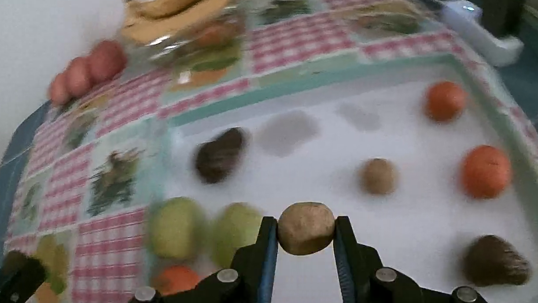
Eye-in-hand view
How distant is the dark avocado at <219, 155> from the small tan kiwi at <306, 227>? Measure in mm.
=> 121 mm
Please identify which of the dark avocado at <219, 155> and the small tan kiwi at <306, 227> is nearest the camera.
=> the small tan kiwi
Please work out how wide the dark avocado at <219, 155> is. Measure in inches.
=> 1.3 in
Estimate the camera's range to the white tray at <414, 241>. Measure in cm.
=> 17.0 cm
